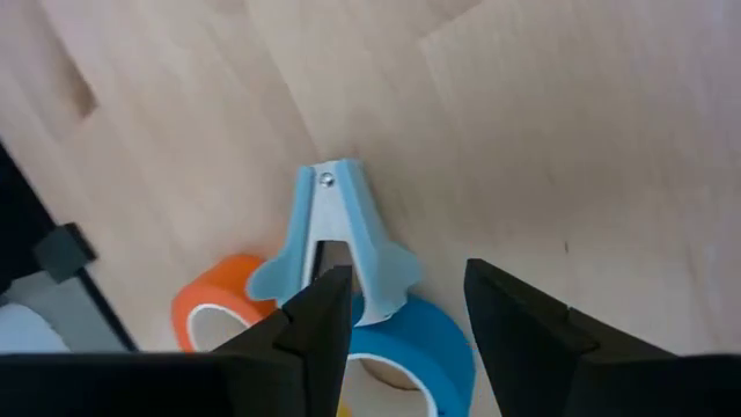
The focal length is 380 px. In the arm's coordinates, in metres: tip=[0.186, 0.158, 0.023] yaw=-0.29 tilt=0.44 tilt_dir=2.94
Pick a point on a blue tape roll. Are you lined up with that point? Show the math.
Blue tape roll: pixel (404, 346)
Going straight down, the gripper lands at: (432, 240)
Offset right in the picture ≈ -0.001 m
Offset up in the picture ≈ -0.029 m
Picture right, in the arm's axes = (cos(yaw), sin(yaw)) = (cos(-0.29), sin(-0.29)) = (0.958, -0.286)
Picture up, in the arm's axes = (-sin(yaw), cos(yaw)) = (0.286, 0.958)
Move = offset right × picture right + offset up × picture up = -0.001 × (0.958, -0.286) + (-0.029) × (0.286, 0.958) = (-0.009, -0.027) m
New position = tip + move = (0.186, 0.158) + (-0.009, -0.027) = (0.177, 0.131) m
Distance to move = √((-0.009)² + (-0.027)²) = 0.028 m
Lined up (within 0.02 m)? 0.028 ≥ 0.02, so no
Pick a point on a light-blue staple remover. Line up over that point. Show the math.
Light-blue staple remover: pixel (336, 232)
Going straight down, the gripper lands at: (432, 240)
Offset right in the picture ≈ -0.027 m
Offset up in the picture ≈ 0.004 m
Picture right, in the arm's axes = (cos(yaw), sin(yaw)) = (cos(-0.29), sin(-0.29)) = (0.958, -0.286)
Picture up, in the arm's axes = (-sin(yaw), cos(yaw)) = (0.286, 0.958)
Move = offset right × picture right + offset up × picture up = -0.027 × (0.958, -0.286) + 0.004 × (0.286, 0.958) = (-0.025, 0.012) m
New position = tip + move = (0.186, 0.158) + (-0.025, 0.012) = (0.161, 0.170) m
Distance to move = √((-0.025)² + 0.012²) = 0.028 m
Lined up already (within 0.02 m)? 0.028 ≥ 0.02, so no
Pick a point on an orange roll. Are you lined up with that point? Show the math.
Orange roll: pixel (214, 313)
Going straight down, the gripper lands at: (432, 240)
Offset right in the picture ≈ -0.089 m
Offset up in the picture ≈ -0.047 m
Picture right, in the arm's axes = (cos(yaw), sin(yaw)) = (cos(-0.29), sin(-0.29)) = (0.958, -0.286)
Picture up, in the arm's axes = (-sin(yaw), cos(yaw)) = (0.286, 0.958)
Move = offset right × picture right + offset up × picture up = -0.089 × (0.958, -0.286) + (-0.047) × (0.286, 0.958) = (-0.099, -0.020) m
New position = tip + move = (0.186, 0.158) + (-0.099, -0.020) = (0.087, 0.138) m
Distance to move = √((-0.099)² + (-0.020)²) = 0.101 m
Lined up (within 0.02 m)? 0.101 ≥ 0.02, so no
